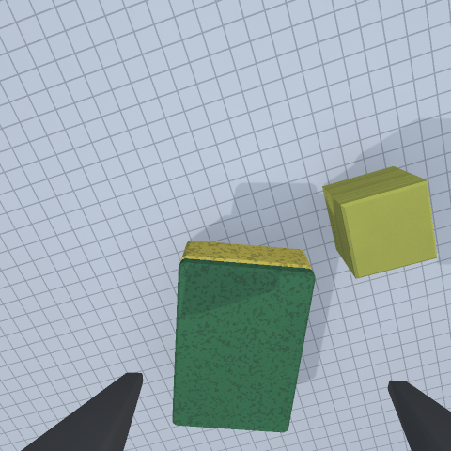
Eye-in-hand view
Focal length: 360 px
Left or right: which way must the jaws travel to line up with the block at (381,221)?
The answer is right.

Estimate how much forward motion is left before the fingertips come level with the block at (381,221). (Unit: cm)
Approx. 2.6 cm.

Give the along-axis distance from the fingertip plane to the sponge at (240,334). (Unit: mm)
Approx. 28 mm.

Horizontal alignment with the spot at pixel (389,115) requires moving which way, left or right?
Right, that's it.

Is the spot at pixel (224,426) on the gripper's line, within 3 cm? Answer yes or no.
no

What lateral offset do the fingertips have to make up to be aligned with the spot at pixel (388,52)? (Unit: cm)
That's 5.0 cm to the right.

